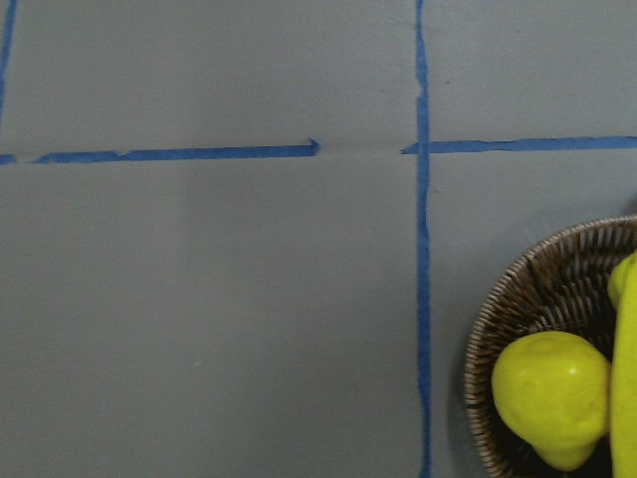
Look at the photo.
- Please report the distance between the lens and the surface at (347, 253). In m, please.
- 0.376 m
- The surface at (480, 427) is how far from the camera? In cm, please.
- 30.4 cm
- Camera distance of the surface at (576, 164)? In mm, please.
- 367 mm
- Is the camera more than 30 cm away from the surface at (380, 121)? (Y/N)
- Y
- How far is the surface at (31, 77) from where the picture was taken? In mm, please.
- 436 mm
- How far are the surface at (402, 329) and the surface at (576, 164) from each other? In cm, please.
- 19.2 cm
